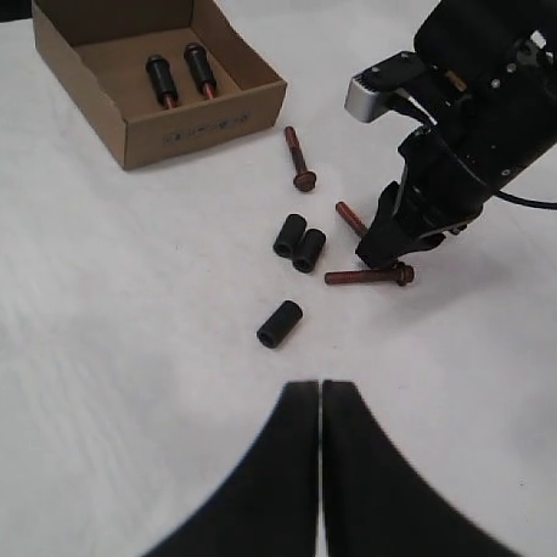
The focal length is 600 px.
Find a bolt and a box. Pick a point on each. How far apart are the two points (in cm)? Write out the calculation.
Bolt: pixel (305, 179), depth ≈ 51.7 cm
Box: pixel (97, 43), depth ≈ 55.2 cm
Difference in the image plane ≈ 22.9 cm
Depth difference = 55.2 - 51.7 = 3.5 cm
Distance = √(difference in the image plane² + depth difference²) = √(22.9² + 3.5²) = 23.2 cm
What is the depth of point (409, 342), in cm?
47.2
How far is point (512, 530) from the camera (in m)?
0.411
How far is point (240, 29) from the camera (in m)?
0.628
